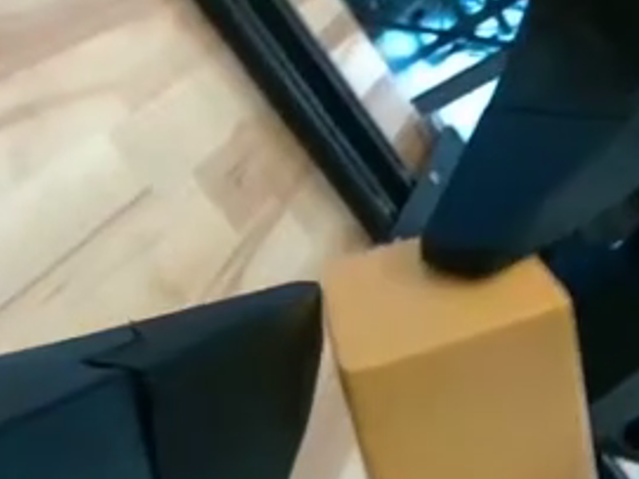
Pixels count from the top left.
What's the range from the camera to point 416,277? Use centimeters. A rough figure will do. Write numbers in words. ten centimetres
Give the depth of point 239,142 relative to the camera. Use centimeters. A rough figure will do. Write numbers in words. forty-eight centimetres
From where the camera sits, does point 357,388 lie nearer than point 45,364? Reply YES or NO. NO
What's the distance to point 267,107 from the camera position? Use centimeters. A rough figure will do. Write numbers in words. fifty-two centimetres
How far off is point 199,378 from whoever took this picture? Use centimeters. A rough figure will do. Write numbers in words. eight centimetres
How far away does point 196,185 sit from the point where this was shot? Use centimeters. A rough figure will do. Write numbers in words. forty-three centimetres
